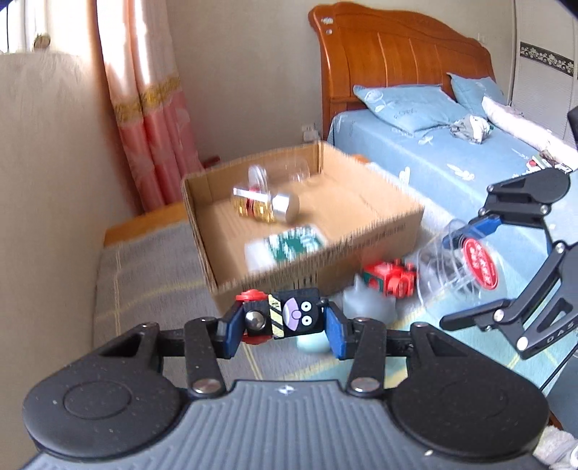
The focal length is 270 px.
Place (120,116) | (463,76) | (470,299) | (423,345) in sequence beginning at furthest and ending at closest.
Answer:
(463,76)
(120,116)
(470,299)
(423,345)

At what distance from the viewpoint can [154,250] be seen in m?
0.368

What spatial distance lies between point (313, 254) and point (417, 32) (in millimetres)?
1787

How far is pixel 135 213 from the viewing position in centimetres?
65.4

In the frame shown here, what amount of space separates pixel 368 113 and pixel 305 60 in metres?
0.439

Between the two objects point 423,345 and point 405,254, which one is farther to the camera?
point 405,254

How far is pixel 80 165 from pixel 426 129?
1.275 m

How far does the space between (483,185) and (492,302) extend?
30.28 inches

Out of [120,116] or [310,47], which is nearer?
[120,116]

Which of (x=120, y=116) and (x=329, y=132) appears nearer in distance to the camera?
(x=120, y=116)

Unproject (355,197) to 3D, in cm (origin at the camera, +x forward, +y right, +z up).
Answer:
(41.3, 11.0, 7.1)

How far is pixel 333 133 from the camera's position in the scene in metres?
1.284

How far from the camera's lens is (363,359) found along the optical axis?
0.074 m

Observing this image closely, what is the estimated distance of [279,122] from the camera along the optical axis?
4.480ft

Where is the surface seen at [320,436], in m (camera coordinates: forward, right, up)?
(0.041, 0.007, -0.037)

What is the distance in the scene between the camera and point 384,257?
30.2cm

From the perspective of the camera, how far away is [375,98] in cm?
113.5

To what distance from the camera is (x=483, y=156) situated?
2.743 ft

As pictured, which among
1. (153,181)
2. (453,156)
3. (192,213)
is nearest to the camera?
(192,213)

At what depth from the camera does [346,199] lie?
417mm

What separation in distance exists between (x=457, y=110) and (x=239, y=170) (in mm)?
1402

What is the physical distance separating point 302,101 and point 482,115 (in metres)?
1.198

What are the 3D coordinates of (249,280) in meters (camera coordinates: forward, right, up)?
(0.221, -0.030, -0.031)
